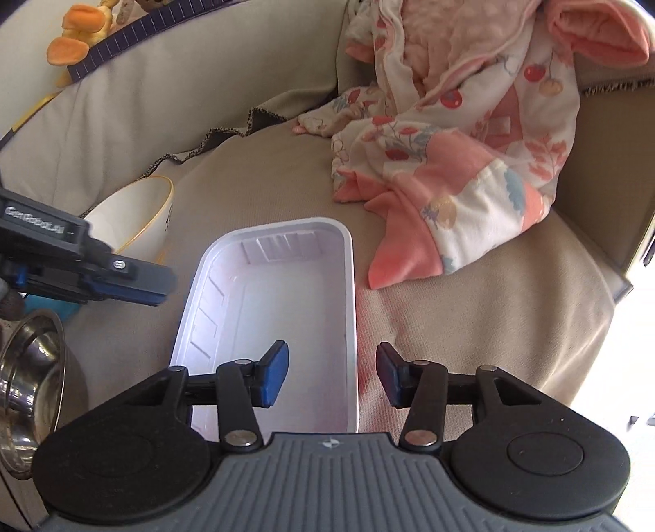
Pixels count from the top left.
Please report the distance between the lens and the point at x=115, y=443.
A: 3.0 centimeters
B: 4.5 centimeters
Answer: B
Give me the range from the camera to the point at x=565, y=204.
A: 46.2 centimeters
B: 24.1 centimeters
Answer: B
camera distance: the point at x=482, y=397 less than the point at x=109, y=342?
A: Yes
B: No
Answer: A
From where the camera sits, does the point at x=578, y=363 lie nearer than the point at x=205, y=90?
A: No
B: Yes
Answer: B
